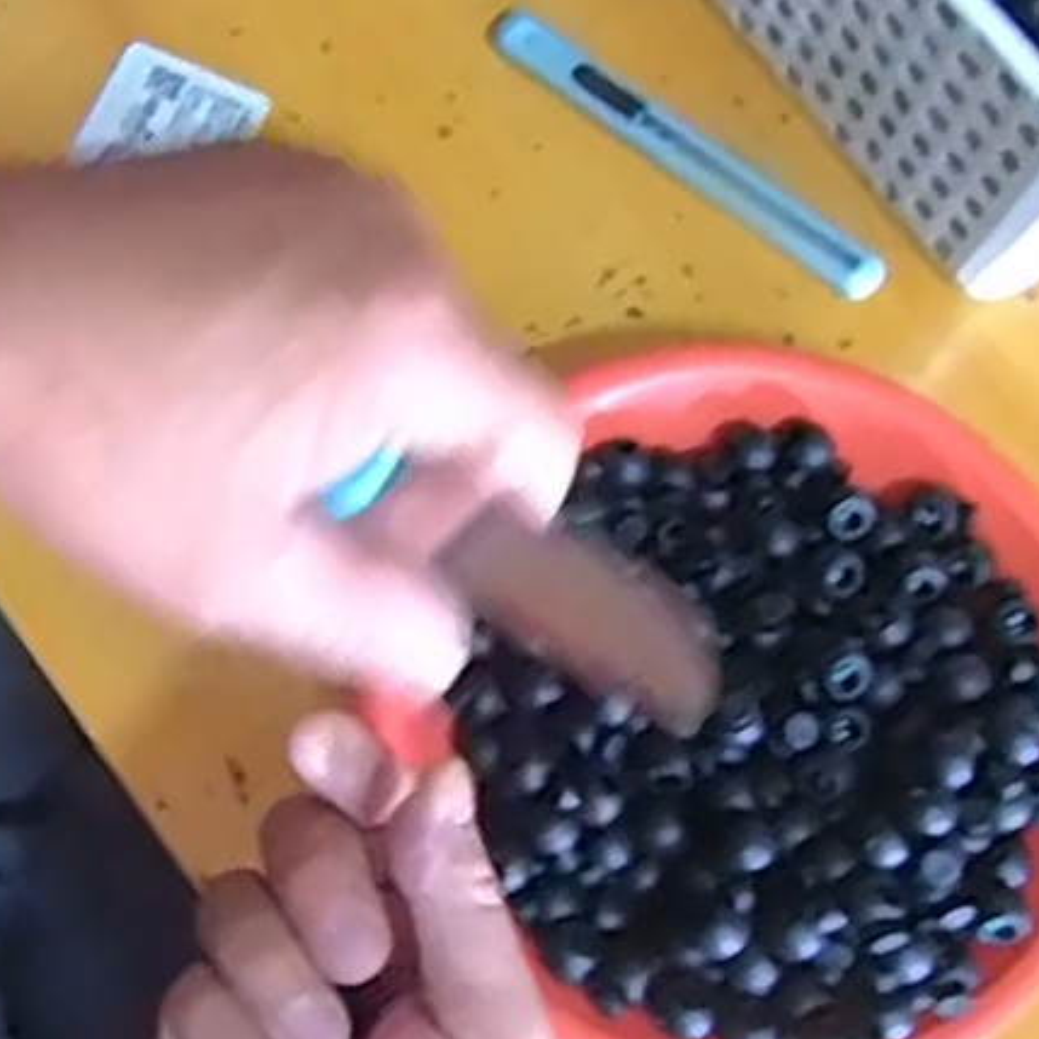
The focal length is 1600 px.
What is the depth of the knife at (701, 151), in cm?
47.9
